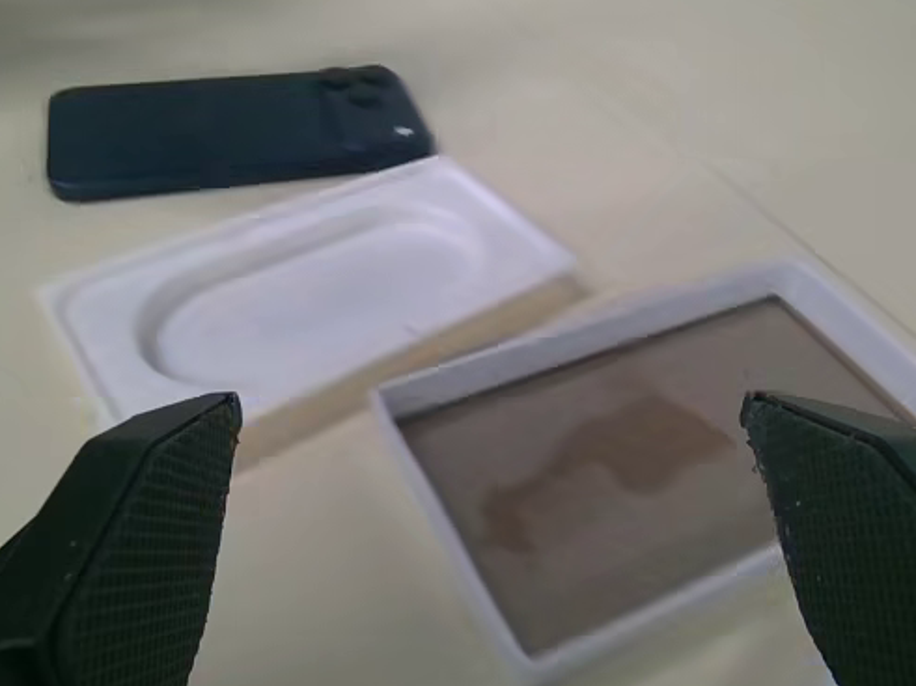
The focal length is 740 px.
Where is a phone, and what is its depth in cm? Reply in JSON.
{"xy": [129, 153], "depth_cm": 31.1}
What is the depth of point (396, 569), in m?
0.200
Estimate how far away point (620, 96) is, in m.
0.392
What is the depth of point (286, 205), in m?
0.288
